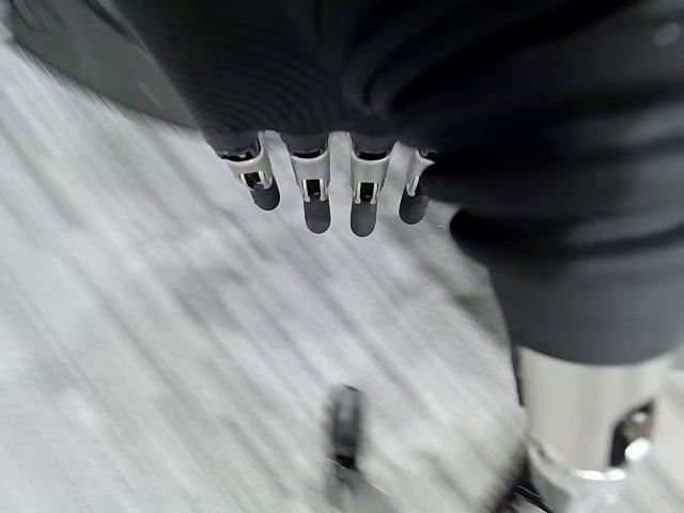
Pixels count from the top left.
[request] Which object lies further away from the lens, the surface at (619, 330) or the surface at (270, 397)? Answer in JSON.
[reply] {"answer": "surface at (270, 397)"}
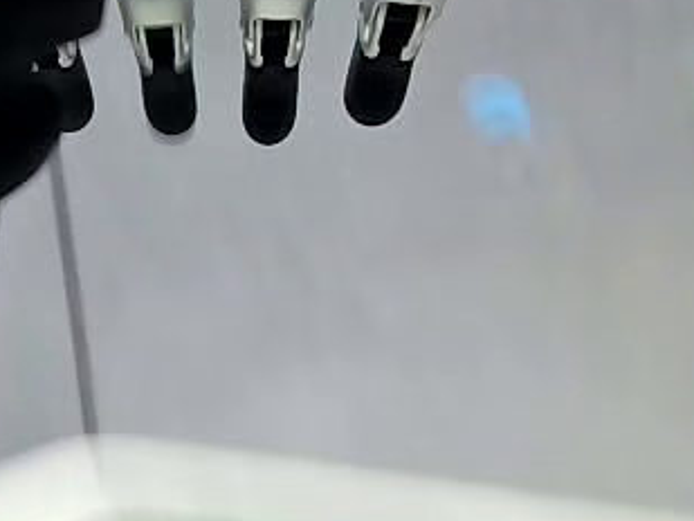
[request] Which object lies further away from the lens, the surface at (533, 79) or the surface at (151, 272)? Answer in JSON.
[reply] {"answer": "surface at (151, 272)"}
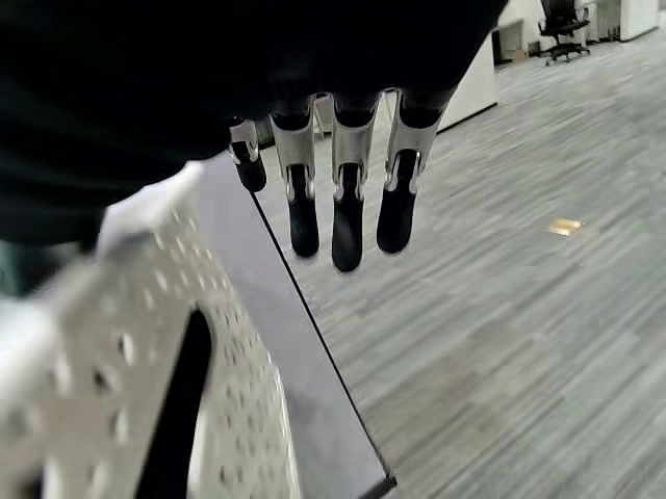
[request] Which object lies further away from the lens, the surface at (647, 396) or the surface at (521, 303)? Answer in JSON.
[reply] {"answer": "surface at (521, 303)"}
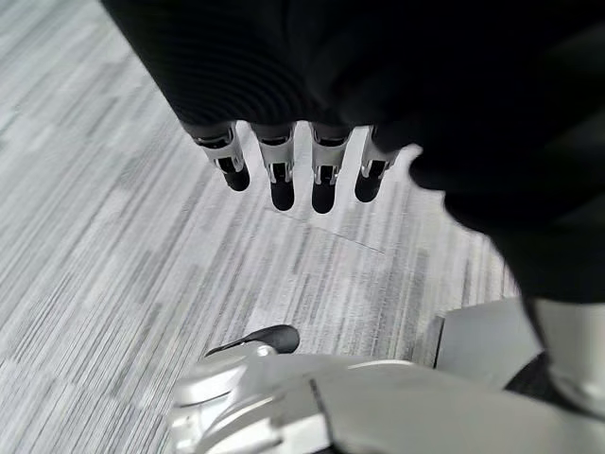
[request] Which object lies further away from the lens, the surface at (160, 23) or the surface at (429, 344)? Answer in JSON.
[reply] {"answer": "surface at (429, 344)"}
